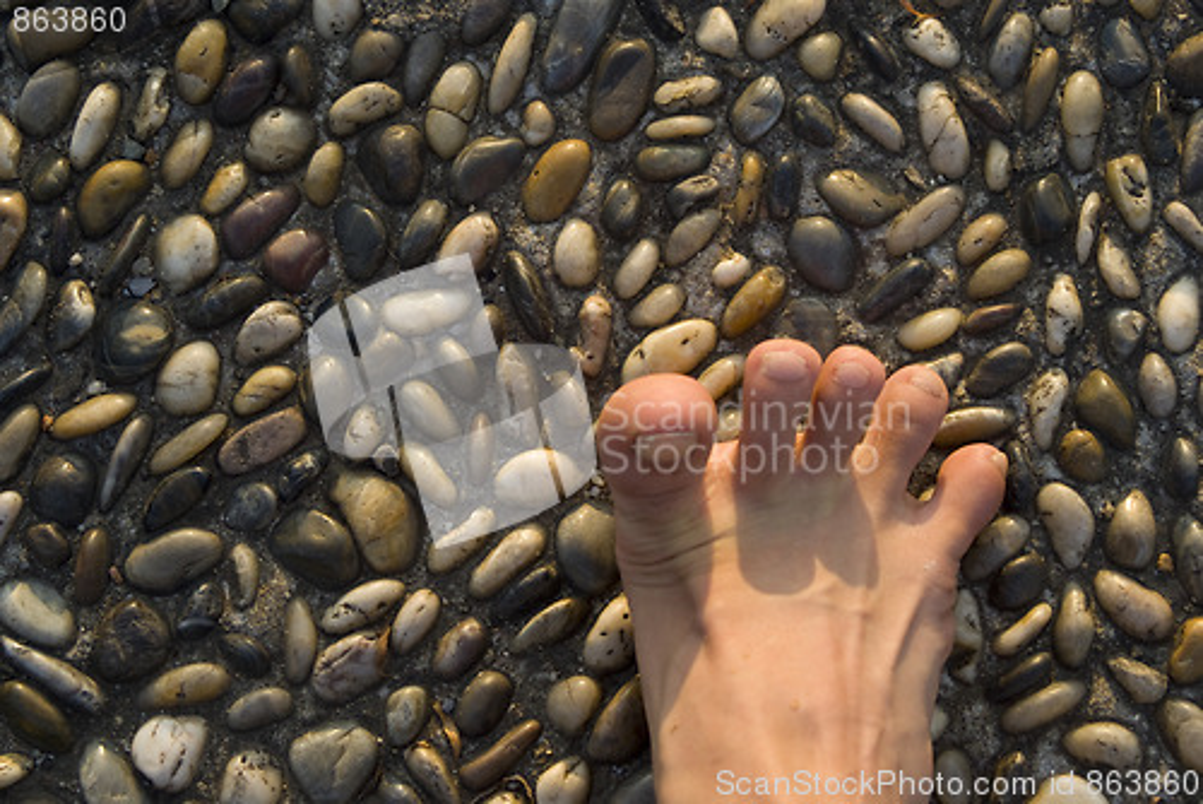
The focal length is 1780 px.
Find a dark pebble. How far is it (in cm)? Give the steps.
Location: (621, 87)
Edges: (605, 138), (638, 39)
Apparent span = sqrt((638 - 605)^2 + (138 - 39)^2) = 104 px
Real span: about 2.8 cm
Distance from the camera = focal length * real span / apparent span = 1780 * 2.8 / 104 = 47.9 cm
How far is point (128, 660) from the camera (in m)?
0.469
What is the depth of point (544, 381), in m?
0.479
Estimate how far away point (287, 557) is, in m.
0.471
